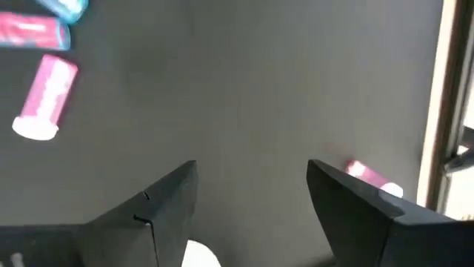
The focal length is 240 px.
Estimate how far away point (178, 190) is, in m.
0.078
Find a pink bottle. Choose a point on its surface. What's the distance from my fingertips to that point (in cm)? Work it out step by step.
Where the fingertips would meet: at (259, 172), depth ≈ 10.9 cm
Pink bottle: at (35, 124), depth ≈ 19.4 cm
Forward = object depth − fingertip depth = 19.4 − 10.9 = 8.5 cm
Right of the fingertips ≈ -17.5 cm
Down from the fingertips ≈ -2.3 cm
Total distance = √(forward² + right² + down²) = √(8.5² + (-17.5)² + (-2.3)²) = 19.6 cm
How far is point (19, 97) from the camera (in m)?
0.197
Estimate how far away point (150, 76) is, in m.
0.216
